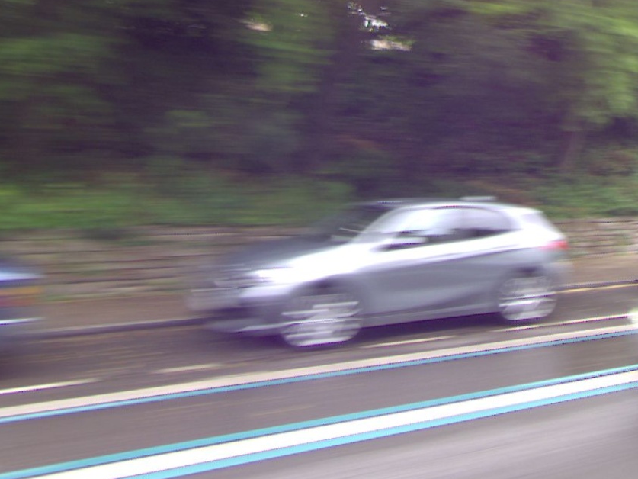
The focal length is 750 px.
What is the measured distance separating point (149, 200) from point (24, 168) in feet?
8.90

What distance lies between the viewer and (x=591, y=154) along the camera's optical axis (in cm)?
1926

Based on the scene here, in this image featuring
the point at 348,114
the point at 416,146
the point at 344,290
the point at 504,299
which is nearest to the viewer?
the point at 344,290

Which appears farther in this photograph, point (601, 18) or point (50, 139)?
point (50, 139)

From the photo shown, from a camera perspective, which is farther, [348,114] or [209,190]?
[348,114]

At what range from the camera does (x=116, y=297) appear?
10.3 m

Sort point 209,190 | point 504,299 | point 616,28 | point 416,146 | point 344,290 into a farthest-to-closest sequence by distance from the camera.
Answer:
point 416,146 > point 209,190 > point 616,28 > point 504,299 > point 344,290

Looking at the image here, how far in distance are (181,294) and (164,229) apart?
1058 mm

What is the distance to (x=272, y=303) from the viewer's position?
745 cm

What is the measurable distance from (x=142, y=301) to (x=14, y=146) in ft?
14.0

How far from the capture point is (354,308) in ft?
25.7

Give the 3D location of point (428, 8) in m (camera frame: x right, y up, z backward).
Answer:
(2.02, 4.10, -13.51)

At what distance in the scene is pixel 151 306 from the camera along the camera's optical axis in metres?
9.62

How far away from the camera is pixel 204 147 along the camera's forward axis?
576 inches

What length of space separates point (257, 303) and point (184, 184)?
209 inches

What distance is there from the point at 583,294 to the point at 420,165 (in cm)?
581

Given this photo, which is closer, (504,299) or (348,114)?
(504,299)

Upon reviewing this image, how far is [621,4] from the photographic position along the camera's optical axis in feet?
31.5

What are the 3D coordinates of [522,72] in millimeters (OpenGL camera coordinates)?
(3523, 2757, -12519)

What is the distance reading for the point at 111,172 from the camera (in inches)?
429

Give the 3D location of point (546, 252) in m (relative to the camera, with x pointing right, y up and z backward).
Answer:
(2.76, -0.16, -8.86)

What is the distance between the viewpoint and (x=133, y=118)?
14905 millimetres

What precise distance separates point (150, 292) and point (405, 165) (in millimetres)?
6854
